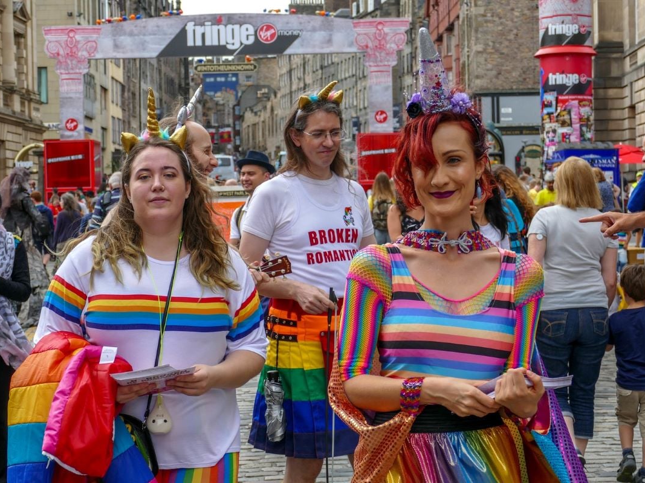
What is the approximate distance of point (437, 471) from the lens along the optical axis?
2695mm

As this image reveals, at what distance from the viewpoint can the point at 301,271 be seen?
4.95 metres

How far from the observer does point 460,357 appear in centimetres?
271

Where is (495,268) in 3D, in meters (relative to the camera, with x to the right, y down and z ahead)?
(0.47, 0.07, 2.84)

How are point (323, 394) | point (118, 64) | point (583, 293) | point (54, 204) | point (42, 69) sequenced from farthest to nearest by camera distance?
point (118, 64) > point (42, 69) > point (54, 204) > point (583, 293) > point (323, 394)

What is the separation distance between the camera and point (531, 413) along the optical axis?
2.61 metres

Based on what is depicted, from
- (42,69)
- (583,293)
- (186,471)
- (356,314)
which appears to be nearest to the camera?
(356,314)

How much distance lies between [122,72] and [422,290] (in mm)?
71966

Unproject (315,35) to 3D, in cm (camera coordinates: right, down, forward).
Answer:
(-19, -530, 2678)

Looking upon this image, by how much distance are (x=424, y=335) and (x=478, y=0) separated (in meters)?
49.2

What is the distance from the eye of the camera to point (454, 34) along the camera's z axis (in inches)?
2333

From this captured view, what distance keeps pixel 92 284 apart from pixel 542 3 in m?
21.3

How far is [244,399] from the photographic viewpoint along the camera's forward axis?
9.06 metres

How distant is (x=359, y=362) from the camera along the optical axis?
275 centimetres

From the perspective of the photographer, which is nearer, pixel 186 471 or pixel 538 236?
pixel 186 471

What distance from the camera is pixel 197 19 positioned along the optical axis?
26.7m

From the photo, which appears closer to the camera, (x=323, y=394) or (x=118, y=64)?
(x=323, y=394)

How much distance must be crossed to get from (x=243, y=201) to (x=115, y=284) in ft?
27.4

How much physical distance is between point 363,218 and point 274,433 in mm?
1176

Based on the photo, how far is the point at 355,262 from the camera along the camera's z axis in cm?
280

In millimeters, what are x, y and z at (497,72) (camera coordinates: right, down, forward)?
(8363, -8089, 49667)

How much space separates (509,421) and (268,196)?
2.47 metres

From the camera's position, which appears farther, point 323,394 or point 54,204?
point 54,204
